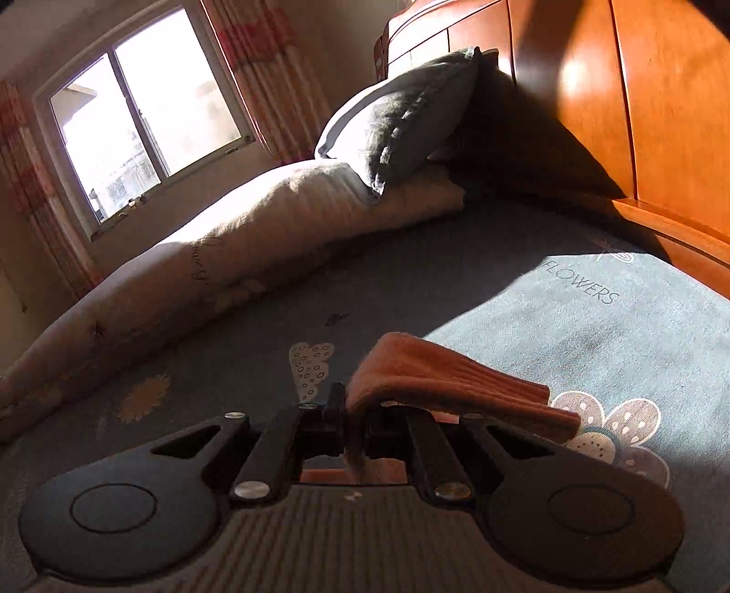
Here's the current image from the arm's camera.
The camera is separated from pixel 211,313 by 737 mm.
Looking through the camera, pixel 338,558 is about 42 mm away.
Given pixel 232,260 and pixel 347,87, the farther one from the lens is pixel 347,87.
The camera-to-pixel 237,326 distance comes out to 678 mm.
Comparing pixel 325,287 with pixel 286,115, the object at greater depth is pixel 286,115.
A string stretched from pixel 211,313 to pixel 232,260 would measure 151 mm.
